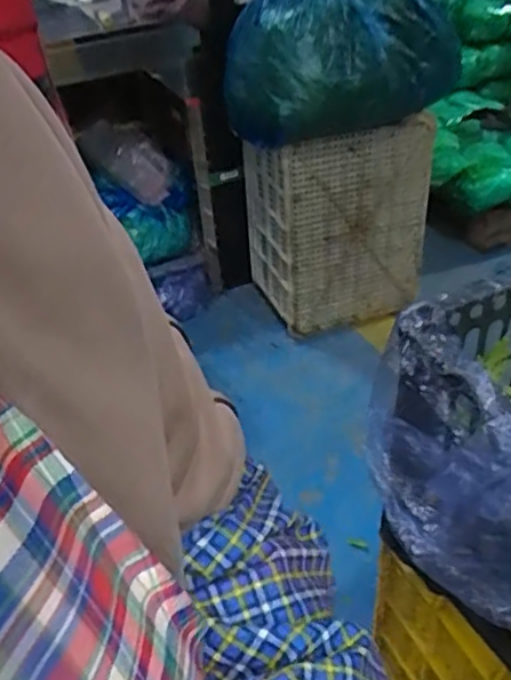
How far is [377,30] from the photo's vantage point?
1565 millimetres

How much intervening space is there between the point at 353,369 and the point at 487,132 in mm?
1058

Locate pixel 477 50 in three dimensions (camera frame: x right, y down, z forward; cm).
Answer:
(78.4, -101.8, 255.5)

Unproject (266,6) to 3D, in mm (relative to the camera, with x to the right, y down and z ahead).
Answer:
(27, -765, 1680)

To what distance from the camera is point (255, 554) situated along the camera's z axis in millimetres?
319

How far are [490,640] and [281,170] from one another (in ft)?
4.140

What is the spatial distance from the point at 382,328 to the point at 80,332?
1605 mm

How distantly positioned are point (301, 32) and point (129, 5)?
0.655m

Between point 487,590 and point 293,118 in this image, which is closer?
point 487,590

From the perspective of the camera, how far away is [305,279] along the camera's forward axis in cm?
181.4

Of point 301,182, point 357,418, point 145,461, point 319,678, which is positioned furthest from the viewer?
point 301,182

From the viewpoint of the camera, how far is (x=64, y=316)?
0.675ft

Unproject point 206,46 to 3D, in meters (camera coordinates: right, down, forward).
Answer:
(-0.122, -0.729, 1.817)

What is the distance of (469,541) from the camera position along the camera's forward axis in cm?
51.8

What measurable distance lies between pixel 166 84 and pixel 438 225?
2.812ft

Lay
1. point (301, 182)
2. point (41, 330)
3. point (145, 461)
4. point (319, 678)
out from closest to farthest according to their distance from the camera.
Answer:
point (41, 330), point (145, 461), point (319, 678), point (301, 182)

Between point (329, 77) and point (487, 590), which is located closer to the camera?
point (487, 590)

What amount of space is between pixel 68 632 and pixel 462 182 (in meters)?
2.017

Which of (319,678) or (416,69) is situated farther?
(416,69)

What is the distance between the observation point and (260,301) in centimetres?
195.5

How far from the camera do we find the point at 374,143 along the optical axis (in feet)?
5.354

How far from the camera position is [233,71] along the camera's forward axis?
5.345ft

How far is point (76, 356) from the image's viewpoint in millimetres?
208
